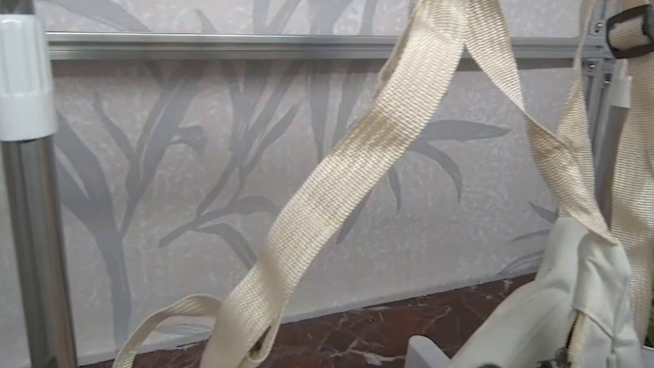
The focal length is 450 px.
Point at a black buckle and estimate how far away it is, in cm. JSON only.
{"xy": [641, 12], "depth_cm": 26.9}
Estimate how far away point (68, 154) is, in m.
0.561
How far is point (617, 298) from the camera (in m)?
0.249
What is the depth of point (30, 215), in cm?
20.8
